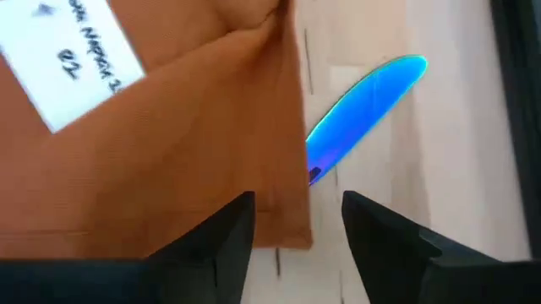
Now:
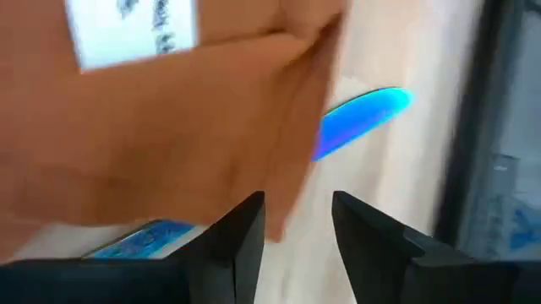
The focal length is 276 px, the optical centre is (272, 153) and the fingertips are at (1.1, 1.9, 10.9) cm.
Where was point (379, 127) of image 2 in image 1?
[399, 103]
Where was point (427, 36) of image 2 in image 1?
out of view
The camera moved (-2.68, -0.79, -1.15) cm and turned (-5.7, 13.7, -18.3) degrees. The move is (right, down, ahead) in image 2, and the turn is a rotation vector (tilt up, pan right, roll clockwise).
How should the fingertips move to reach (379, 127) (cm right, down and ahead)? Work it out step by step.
Same point in image 1: (399, 103)
Lens distortion: small
With the camera's turn undone = (399, 103) rotated by (5.7, -13.7, 18.3) degrees = (340, 110)
Parallax in x = 340 - 379 = -39 px
Pixels from centre = 340 - 272 = 68 px
Depth = (focal length * move right - pixels from centre * move ahead) / parallax = (276 * (-2.68) - 68 * (-1.15)) / (-39) = (-739.68 - (-78.2)) / (-39) = -661.48 / (-39) = 17.0 cm
Right of the camera = (x - centre x) * depth / focal length = (379 - 272) * 17.0 / 276 = 6.6 cm
Down from the camera = (y - centre y) * depth / focal length = (127 - 153) * 17.0 / 276 = -1.6 cm
Offset = (right, down, depth) - fingertips = (6.6, -1.6, 17.0) - (1.1, 1.9, 10.9) = (5.5, -3.5, 6.1) cm
If I closed now, would that point be between the fingertips? no
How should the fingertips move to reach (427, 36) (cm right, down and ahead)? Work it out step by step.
Same point in image 1: out of view, so can't triangulate
Depth ~ 17.7 cm
Right of the camera ~ 10.1 cm
Down from the camera ~ -7.6 cm
Offset = (right, down, depth) - fingertips = (10.1, -7.6, 17.7) - (1.1, 1.9, 10.9) = (9.0, -9.5, 6.8) cm
If I closed now, would that point be between the fingertips? no
